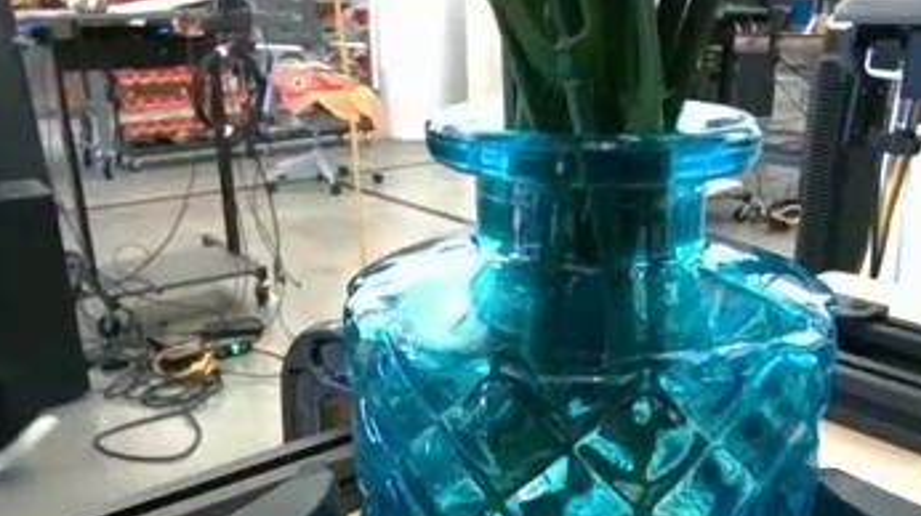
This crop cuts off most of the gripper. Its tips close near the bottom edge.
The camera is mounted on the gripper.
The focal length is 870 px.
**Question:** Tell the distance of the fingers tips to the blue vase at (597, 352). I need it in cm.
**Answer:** roughly 3.3 cm

